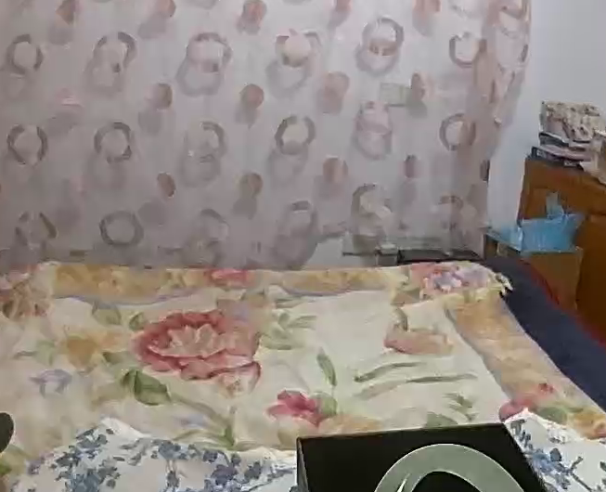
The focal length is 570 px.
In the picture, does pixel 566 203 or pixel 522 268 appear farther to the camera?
pixel 566 203

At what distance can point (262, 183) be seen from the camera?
6.905 feet

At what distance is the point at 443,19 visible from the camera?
2.006 metres

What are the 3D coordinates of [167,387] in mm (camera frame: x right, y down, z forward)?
(-238, 235, 950)

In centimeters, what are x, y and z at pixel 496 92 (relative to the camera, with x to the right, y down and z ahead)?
(72.8, -63.3, 211.4)

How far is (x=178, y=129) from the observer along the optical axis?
1986 millimetres

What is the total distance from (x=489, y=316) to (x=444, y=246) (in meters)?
1.047

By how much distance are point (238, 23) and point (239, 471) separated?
1636mm

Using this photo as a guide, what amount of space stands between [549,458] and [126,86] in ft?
6.158

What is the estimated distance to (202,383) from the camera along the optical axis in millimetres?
969

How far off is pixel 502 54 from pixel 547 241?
77.9 centimetres

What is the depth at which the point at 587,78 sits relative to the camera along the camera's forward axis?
7.150ft

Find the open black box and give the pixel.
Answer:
(439, 482)

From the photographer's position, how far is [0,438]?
1.923 ft

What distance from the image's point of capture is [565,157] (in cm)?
209.2

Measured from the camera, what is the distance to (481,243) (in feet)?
7.471

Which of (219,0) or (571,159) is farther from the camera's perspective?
(571,159)

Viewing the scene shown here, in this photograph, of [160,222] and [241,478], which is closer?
[241,478]
